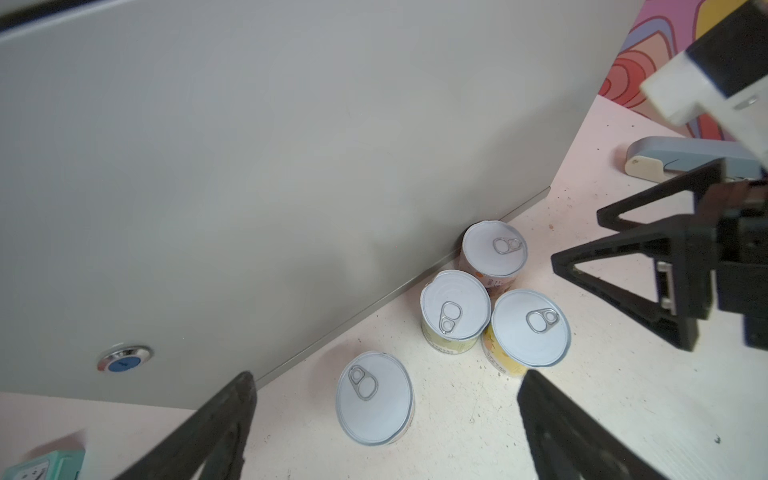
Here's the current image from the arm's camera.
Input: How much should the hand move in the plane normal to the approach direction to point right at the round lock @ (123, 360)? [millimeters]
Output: left 178 mm, down 65 mm
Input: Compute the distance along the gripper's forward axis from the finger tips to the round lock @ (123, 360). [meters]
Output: 0.068 m
